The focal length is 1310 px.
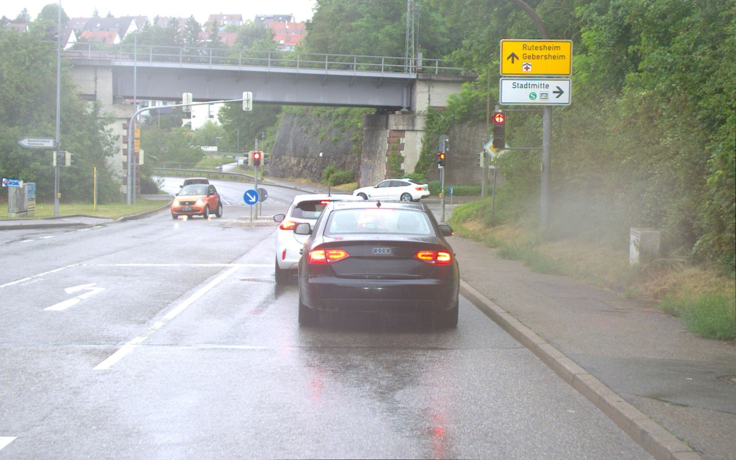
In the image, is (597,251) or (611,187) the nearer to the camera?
(597,251)

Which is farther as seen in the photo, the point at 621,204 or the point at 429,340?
the point at 621,204

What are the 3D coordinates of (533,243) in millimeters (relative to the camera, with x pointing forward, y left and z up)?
(28774, -3666, -403)

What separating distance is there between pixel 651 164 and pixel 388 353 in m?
11.6

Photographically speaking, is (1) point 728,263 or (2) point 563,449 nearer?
(2) point 563,449

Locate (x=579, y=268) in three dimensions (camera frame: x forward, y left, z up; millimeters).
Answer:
(23049, -3752, -749)

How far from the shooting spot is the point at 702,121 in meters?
19.2

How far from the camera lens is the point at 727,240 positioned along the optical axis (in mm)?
17024

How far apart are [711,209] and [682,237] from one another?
1.59m

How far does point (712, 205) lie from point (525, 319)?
5.59m

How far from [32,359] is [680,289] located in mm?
9452

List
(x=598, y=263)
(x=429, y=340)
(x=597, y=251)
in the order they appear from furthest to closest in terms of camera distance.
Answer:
(x=597, y=251) → (x=598, y=263) → (x=429, y=340)

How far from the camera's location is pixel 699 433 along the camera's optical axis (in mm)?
7441

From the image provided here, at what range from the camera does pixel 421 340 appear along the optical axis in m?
13.6

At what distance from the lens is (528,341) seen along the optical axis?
12.6m

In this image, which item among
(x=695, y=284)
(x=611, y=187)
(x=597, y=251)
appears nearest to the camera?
(x=695, y=284)

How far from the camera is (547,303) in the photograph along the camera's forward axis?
51.5 ft

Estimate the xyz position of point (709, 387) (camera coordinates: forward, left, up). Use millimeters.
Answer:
(9421, -2466, -1157)

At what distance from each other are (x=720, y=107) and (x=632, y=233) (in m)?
4.41

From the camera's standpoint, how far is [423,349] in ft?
39.3

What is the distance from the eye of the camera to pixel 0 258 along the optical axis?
82.6ft

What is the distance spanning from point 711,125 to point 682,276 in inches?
85.8

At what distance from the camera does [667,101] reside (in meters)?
21.2
